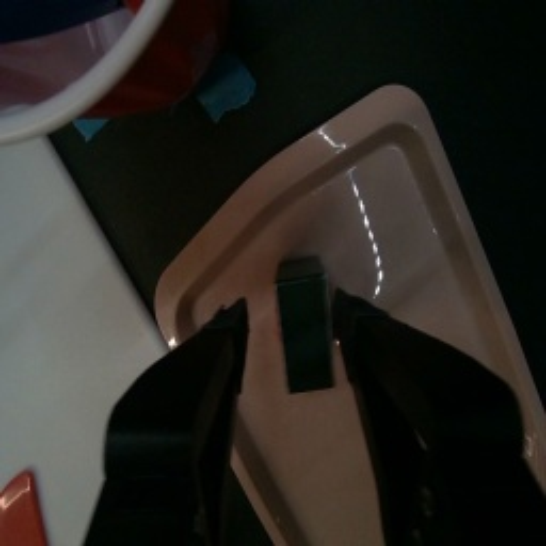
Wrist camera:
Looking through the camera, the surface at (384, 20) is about 5.9 inches away.
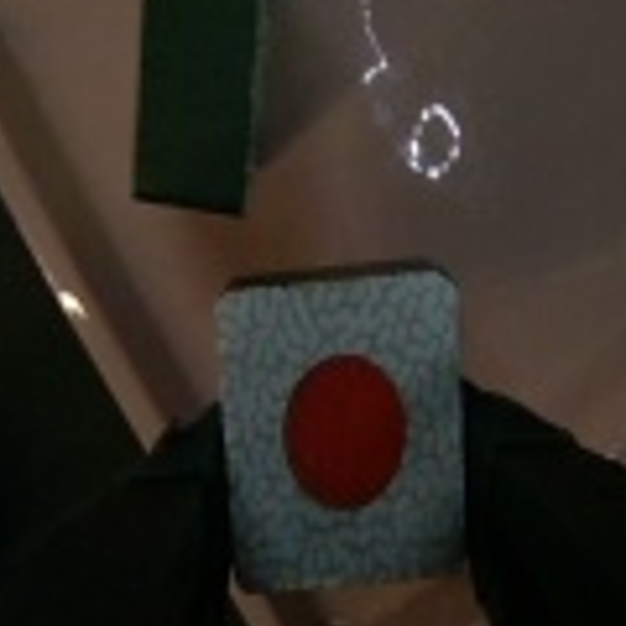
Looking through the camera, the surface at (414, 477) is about 4.3 inches away.
